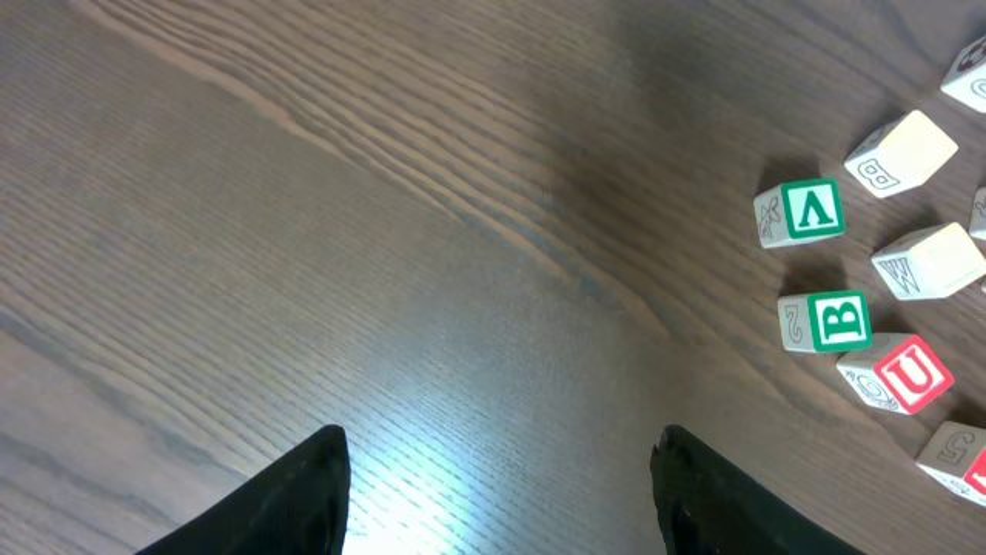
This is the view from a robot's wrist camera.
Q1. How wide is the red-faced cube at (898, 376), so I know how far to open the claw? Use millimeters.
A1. 42

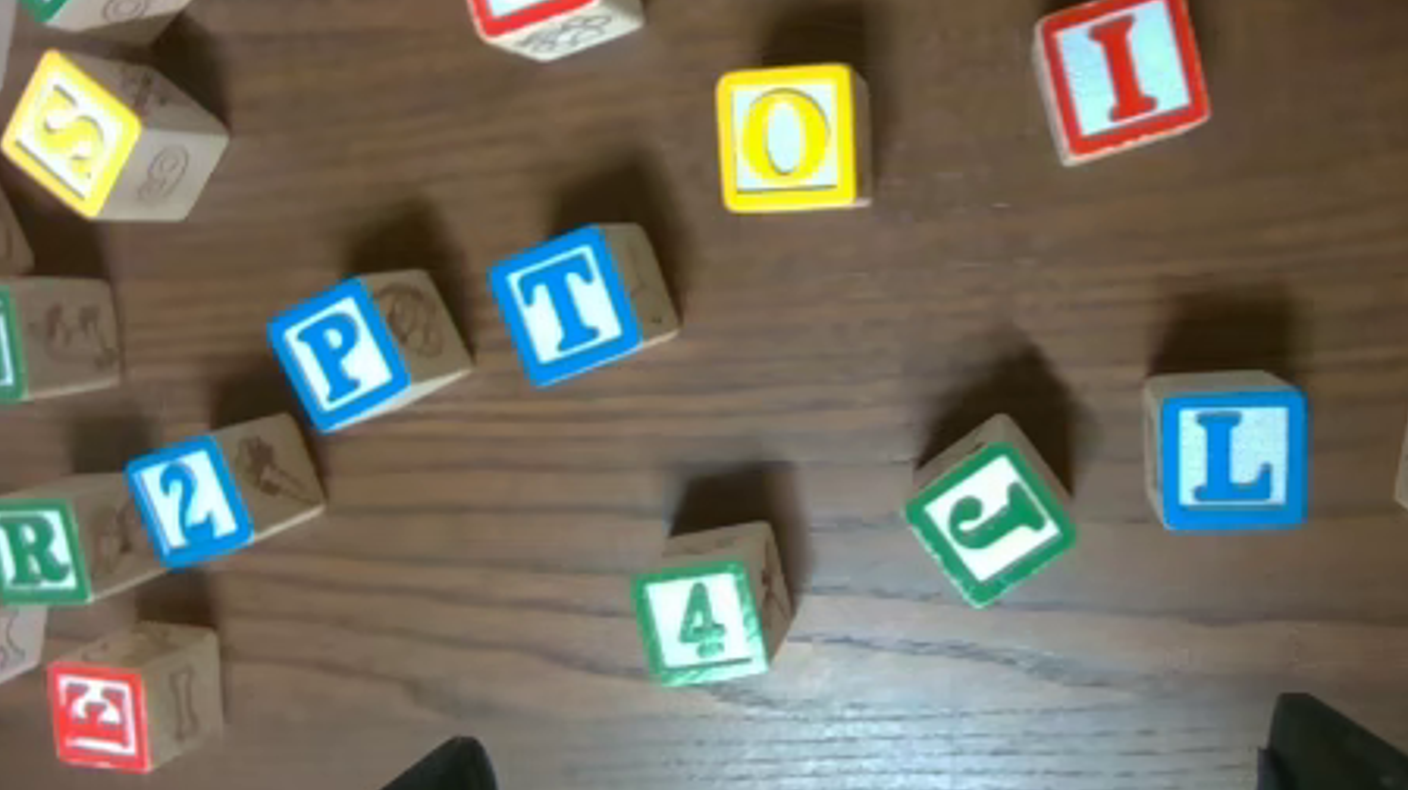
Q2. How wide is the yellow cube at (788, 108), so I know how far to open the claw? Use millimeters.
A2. 32

